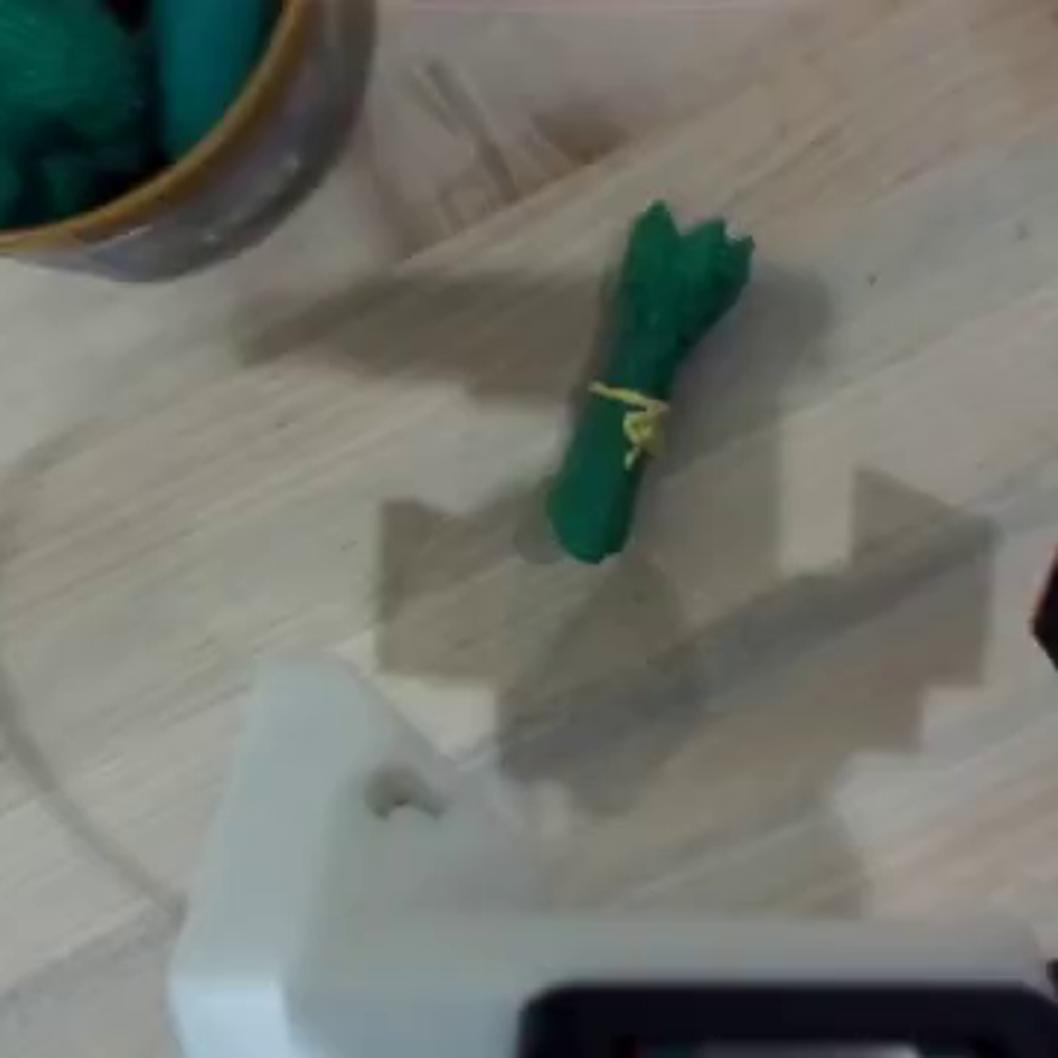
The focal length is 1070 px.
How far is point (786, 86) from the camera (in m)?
0.307
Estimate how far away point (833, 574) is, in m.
0.324
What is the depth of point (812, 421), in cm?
31.8
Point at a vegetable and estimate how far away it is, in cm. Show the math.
Pixel: (642, 377)
Endpoints: (593, 561), (697, 225)
Apparent size = √((697 − 593)² + (561 − 225)²) = 352 px
Physical size ≈ 9.5 cm
Depth = focal length × physical size / apparent size = 1070 × 9.5 / 352 = 28.9 cm
